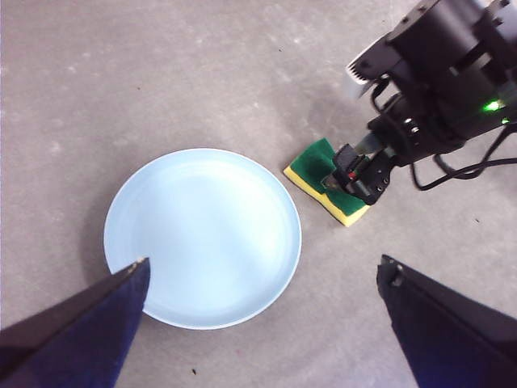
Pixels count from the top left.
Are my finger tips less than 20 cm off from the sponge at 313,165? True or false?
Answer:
False
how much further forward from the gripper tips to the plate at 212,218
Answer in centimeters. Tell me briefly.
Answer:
26.3 cm.
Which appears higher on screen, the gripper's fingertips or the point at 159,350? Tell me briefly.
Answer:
In the photo, the gripper's fingertips appear higher than the point at 159,350.
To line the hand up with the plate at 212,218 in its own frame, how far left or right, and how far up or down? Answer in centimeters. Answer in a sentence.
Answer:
The in-plane displacement from the gripper axis to the plate at 212,218 amounts to 5.9 cm left and 9.9 cm down.
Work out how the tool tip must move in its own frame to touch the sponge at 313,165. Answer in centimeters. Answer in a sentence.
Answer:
Move 5.7 cm right, 4.7 cm down and 30.2 cm forward.
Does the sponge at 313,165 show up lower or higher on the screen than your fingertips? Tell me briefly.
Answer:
In the shot, the sponge at 313,165 appears higher than the fingertips.
